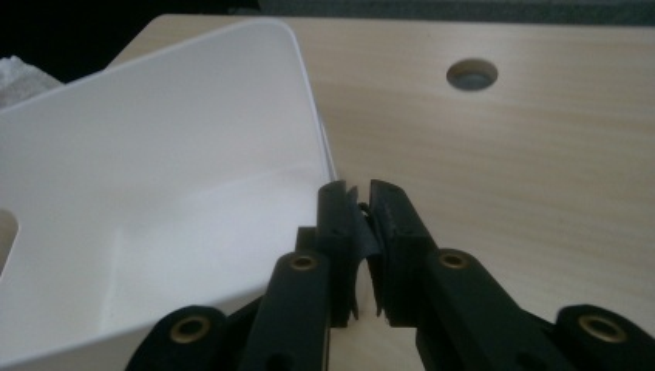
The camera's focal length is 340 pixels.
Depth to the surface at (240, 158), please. Maybe 0.314 meters.
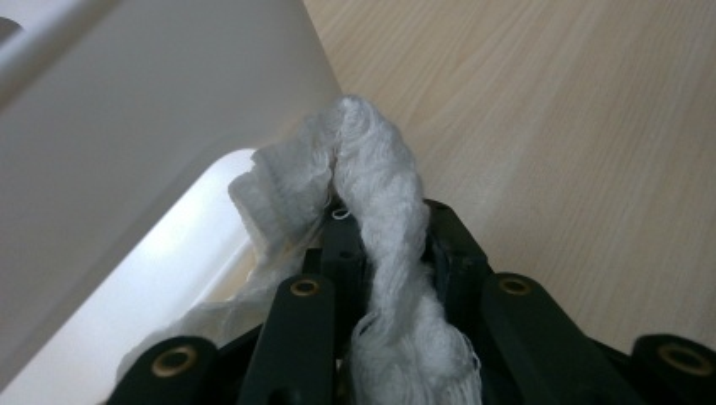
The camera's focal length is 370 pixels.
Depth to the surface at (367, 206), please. Maybe 0.093 meters.
